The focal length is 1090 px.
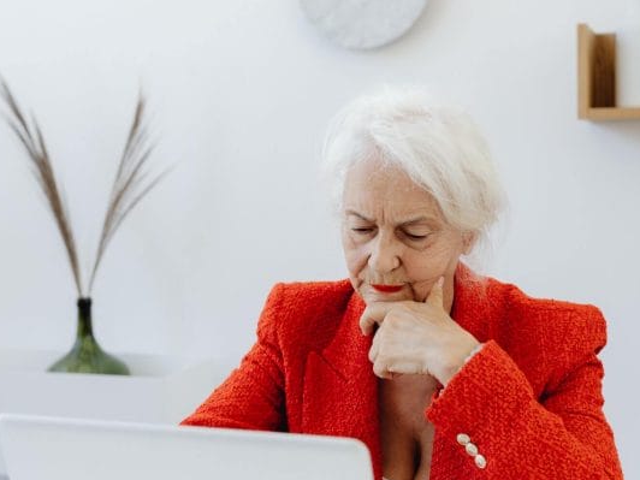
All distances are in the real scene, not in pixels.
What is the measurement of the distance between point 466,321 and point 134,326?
5.06 feet

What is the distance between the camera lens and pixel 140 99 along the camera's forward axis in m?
2.71

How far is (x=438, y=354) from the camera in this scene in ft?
4.17

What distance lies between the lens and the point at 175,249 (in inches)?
108

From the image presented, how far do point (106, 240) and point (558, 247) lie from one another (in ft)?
3.66

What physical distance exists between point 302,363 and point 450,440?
0.84 ft

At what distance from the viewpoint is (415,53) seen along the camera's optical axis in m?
2.50

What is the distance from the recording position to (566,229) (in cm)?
242

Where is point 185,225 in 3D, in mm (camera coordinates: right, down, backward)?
(-337, -36, -2735)

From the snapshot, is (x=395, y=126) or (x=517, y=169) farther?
(x=517, y=169)

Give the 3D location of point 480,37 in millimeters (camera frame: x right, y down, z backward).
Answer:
(362, -456, -2449)

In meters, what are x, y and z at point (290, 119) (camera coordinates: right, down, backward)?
(-0.07, -0.29, -2.63)

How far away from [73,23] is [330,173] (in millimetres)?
1579

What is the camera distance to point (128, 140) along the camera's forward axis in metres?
2.70

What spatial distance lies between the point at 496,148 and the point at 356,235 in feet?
3.80

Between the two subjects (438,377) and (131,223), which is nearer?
(438,377)

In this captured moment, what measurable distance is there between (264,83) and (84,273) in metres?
0.69

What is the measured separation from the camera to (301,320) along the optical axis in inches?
59.6

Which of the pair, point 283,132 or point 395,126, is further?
point 283,132

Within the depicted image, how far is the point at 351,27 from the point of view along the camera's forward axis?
252 centimetres

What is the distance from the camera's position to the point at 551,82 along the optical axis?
2.41m
